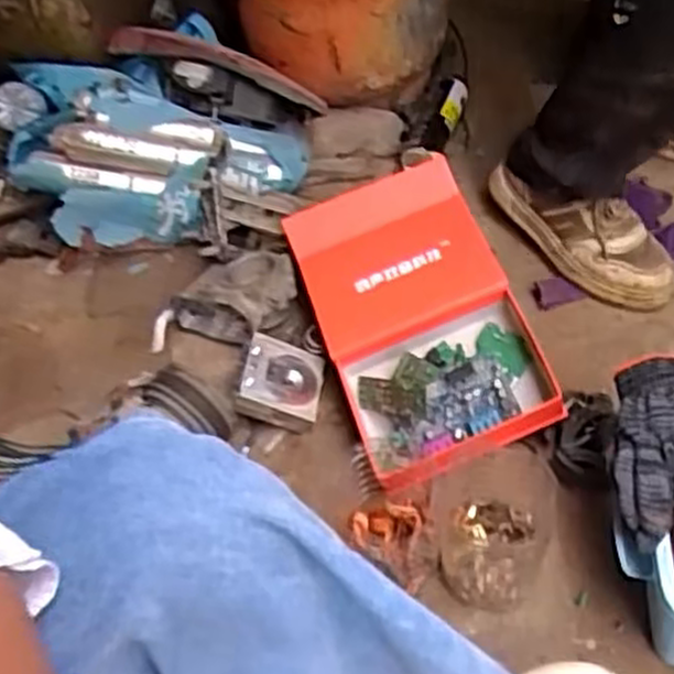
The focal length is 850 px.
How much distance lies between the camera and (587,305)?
3.379 feet

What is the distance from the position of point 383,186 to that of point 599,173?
10.26 inches

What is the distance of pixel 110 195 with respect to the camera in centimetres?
109.5

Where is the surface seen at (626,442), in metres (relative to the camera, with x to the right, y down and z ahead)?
(0.257, 0.093, 0.741)

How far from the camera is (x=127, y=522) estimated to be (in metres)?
0.386

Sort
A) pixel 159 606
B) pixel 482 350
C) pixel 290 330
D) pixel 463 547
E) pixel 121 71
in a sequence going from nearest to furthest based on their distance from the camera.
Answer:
pixel 159 606, pixel 463 547, pixel 482 350, pixel 290 330, pixel 121 71

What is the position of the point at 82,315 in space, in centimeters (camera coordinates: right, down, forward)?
(-30.6, -3.1, 110.6)

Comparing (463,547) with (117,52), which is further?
(117,52)

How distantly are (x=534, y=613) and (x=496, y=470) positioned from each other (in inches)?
5.79

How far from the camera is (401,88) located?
1219mm

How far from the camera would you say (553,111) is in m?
0.995

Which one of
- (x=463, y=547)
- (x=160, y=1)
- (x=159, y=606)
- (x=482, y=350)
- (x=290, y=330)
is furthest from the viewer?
(x=160, y=1)

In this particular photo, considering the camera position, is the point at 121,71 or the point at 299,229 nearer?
the point at 299,229

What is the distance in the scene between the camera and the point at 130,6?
4.790ft

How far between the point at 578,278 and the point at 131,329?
1.817ft

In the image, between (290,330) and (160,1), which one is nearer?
(290,330)

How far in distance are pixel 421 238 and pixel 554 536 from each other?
35.6cm

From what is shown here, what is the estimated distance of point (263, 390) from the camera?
938 mm

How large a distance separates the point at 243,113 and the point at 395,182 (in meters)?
0.259

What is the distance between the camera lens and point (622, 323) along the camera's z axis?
3.305 ft

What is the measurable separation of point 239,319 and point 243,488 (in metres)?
0.632

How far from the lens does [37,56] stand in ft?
3.715

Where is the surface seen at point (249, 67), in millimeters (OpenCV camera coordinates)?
(-110, -348, 1100)
